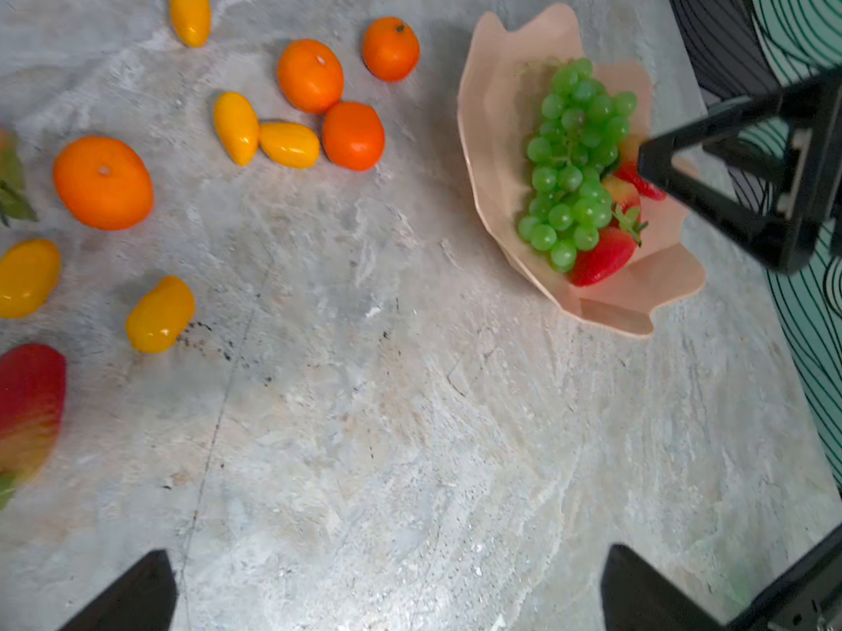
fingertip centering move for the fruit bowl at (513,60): 97 mm to the right, then 93 mm up.
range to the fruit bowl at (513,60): 352 mm.
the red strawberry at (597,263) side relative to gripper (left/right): Right.
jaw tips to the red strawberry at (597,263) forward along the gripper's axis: 249 mm.
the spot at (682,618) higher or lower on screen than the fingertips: Lower.
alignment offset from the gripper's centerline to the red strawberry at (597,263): 154 mm to the right, then 33 mm down.
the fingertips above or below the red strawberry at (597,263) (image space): Below.
